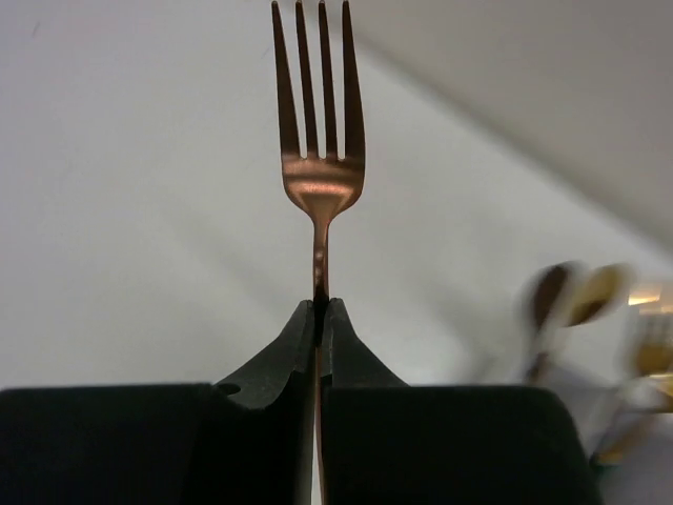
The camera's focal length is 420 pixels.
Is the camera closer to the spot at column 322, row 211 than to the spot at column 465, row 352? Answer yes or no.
Yes
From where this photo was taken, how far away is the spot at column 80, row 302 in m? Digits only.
0.351
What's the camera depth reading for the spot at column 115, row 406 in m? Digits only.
0.033
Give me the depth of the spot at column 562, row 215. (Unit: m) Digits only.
0.381
